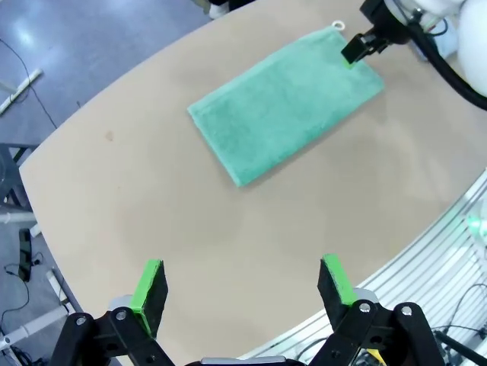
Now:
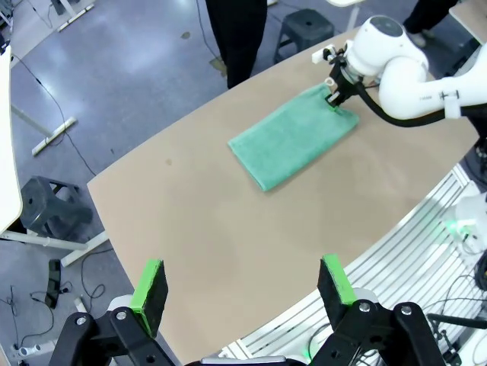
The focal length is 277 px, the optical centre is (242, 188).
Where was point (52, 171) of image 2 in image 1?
[17, 131]
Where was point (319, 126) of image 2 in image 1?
[328, 87]
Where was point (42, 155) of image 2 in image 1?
[7, 114]
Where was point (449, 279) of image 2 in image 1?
[462, 288]
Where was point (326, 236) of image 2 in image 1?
[327, 251]
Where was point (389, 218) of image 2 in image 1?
[412, 226]
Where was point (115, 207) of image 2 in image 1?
[47, 202]
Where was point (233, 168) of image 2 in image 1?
[196, 147]
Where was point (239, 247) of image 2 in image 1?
[204, 263]
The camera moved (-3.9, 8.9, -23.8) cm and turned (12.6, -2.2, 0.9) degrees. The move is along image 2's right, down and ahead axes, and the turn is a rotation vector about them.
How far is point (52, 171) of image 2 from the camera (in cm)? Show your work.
In image 1: (17, 131)
Lens distortion: too large to triangulate
Depth: about 176.5 cm
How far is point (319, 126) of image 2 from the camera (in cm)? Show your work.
In image 1: (328, 87)
Lens distortion: too large to triangulate
Depth: about 74.9 cm
